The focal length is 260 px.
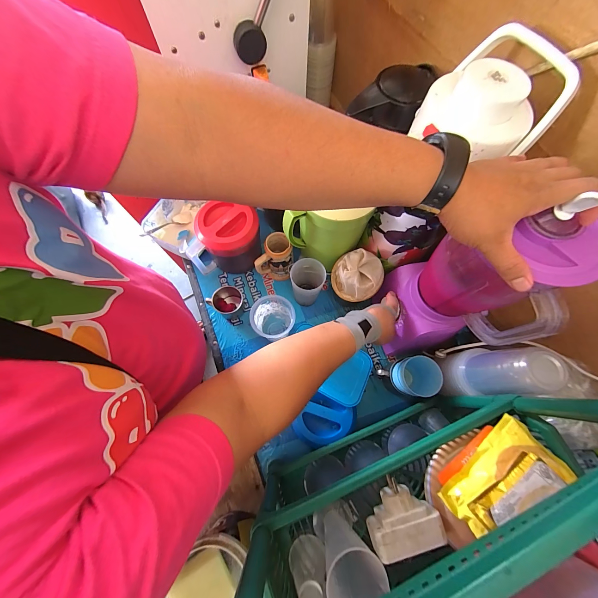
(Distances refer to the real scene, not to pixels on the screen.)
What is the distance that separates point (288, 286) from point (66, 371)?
529mm

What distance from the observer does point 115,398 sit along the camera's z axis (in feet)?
0.653

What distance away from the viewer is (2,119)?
148 millimetres

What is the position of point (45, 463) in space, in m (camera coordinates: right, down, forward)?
(-0.140, 0.091, 0.143)

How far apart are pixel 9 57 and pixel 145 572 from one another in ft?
1.016

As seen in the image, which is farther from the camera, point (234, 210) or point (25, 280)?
point (234, 210)

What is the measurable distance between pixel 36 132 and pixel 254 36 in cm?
44.7

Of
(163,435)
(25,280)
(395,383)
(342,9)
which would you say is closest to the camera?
(25,280)

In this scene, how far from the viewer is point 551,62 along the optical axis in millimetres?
305

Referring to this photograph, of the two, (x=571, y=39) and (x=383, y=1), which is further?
(x=383, y=1)

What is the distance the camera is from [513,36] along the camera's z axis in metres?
0.312

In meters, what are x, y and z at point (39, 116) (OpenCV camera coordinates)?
(-0.153, -0.107, 0.153)

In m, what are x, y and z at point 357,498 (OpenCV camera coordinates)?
(0.093, 0.316, 0.412)

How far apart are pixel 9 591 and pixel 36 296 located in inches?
6.47

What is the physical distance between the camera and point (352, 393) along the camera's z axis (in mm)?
562

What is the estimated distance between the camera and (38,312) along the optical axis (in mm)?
196

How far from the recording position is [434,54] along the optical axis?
45.5cm

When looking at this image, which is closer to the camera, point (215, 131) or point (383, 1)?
point (215, 131)

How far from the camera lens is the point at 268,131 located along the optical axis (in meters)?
0.202

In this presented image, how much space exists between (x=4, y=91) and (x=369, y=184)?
0.796ft

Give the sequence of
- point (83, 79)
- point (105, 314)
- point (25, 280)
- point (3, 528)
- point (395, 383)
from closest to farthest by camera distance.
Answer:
point (3, 528)
point (83, 79)
point (25, 280)
point (105, 314)
point (395, 383)

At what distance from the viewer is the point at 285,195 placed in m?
0.239

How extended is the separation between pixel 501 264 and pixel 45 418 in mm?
372
